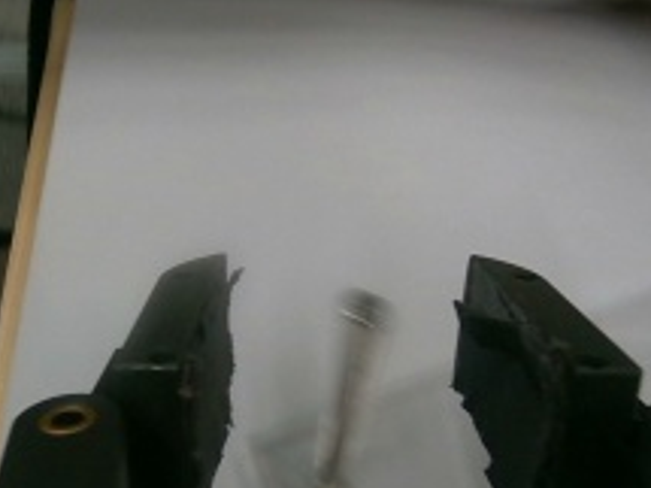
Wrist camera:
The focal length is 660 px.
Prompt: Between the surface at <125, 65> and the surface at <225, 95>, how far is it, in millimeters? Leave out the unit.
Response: 40

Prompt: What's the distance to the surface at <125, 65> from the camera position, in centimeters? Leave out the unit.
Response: 23.7

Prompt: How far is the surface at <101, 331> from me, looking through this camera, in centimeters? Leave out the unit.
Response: 16.9

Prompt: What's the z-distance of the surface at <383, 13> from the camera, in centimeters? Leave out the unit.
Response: 26.9

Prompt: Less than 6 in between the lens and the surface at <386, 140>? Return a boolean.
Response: False

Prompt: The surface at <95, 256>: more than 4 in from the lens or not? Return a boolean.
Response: True

